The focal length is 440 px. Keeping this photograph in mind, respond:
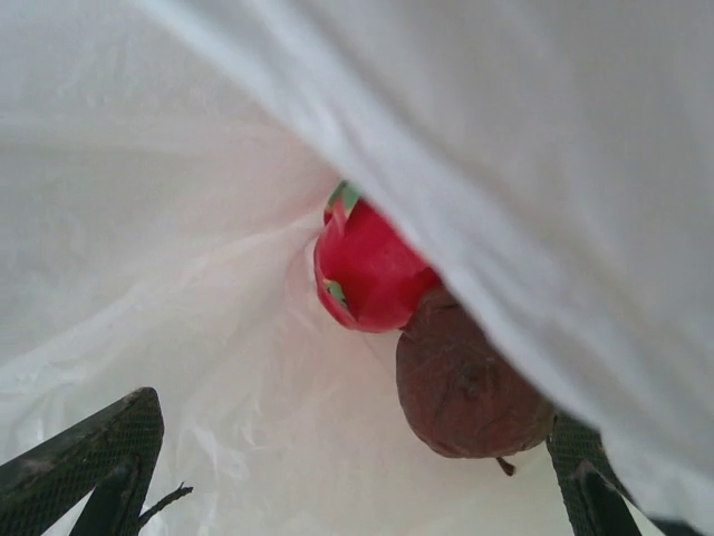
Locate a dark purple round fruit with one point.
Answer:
[469, 385]

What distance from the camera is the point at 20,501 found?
60mm

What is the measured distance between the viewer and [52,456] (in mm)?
66

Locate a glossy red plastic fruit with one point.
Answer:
(368, 274)

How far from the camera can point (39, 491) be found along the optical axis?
2.44 inches

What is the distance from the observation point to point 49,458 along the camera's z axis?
0.065 metres
